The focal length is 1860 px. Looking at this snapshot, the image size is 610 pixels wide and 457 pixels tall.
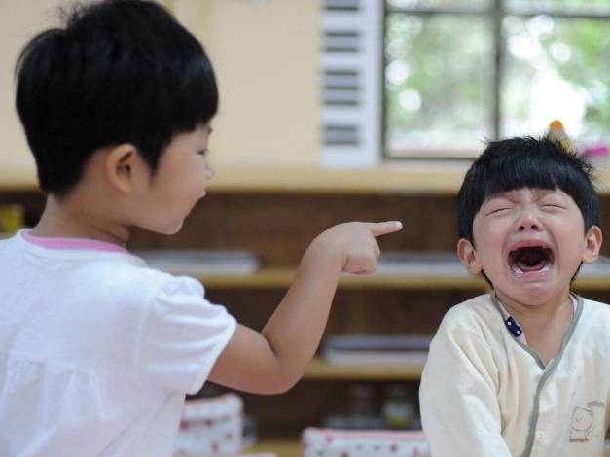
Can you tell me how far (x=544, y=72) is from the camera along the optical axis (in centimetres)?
809

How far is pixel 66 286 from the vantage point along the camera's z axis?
1945 mm

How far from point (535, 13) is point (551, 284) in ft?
18.0

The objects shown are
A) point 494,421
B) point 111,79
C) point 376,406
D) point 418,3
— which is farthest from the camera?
point 418,3

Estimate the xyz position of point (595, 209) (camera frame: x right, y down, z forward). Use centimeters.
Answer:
(42, -3, 270)

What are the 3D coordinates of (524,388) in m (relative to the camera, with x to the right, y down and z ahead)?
(0.30, 0.22, 2.54)

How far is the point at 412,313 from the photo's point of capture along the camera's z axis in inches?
264

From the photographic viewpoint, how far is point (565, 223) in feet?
8.37

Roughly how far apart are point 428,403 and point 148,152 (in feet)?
2.51

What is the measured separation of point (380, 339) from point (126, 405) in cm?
459

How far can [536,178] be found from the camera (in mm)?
2589

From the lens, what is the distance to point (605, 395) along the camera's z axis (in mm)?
2591

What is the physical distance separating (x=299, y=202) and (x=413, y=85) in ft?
5.32

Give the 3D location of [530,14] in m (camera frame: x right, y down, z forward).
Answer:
(0.96, -0.91, 7.91)

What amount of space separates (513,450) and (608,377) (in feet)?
0.59

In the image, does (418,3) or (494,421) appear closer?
(494,421)

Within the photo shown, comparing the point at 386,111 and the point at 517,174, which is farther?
the point at 386,111

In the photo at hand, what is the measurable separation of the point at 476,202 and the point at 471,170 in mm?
77

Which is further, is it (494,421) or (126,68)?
(494,421)

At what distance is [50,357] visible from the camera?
1914 millimetres

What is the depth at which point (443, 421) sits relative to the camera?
8.19 ft

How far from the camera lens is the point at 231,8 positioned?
7024 mm

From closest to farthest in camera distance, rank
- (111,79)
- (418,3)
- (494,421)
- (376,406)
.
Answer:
(111,79), (494,421), (376,406), (418,3)
